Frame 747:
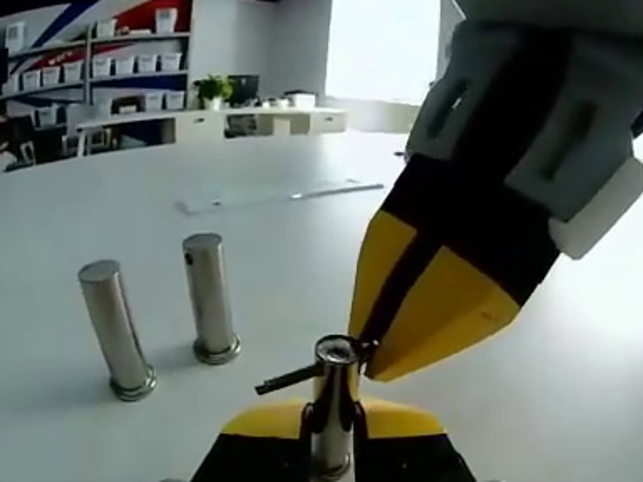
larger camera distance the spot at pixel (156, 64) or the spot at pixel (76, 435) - the spot at pixel (156, 64)
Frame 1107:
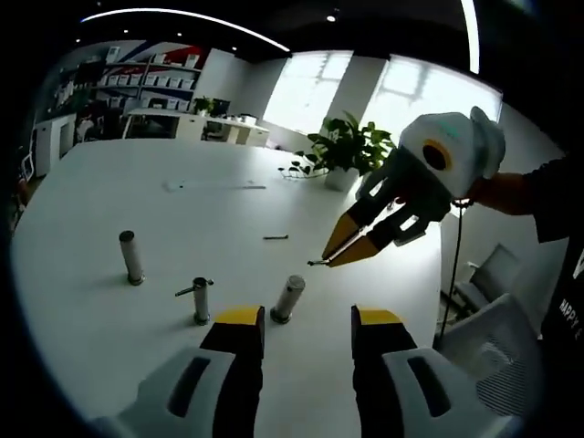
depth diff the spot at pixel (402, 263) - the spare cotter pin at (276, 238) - 0.4 ft
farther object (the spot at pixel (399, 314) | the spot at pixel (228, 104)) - the spot at pixel (228, 104)
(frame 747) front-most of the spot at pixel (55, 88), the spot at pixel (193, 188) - the spot at pixel (193, 188)
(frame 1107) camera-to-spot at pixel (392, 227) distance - 0.5 ft
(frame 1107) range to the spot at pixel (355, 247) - 0.6 ft
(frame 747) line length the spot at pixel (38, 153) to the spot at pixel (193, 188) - 14.3 ft
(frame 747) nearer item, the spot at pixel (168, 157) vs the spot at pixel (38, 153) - the spot at pixel (168, 157)
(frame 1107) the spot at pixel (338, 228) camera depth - 0.6 ft
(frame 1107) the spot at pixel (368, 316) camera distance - 0.3 ft
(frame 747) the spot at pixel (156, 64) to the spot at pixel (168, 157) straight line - 16.0 ft
